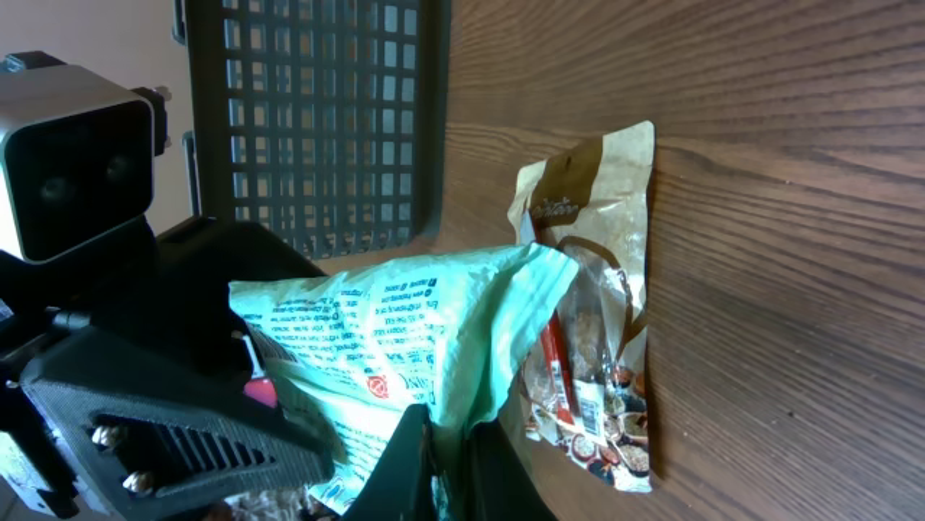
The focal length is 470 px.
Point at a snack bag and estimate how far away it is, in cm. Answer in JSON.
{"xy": [575, 212], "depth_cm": 30.9}
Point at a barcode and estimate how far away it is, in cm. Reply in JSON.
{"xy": [588, 407], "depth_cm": 29.7}
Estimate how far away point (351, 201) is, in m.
0.545
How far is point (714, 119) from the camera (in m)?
0.238
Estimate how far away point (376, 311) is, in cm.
9.4
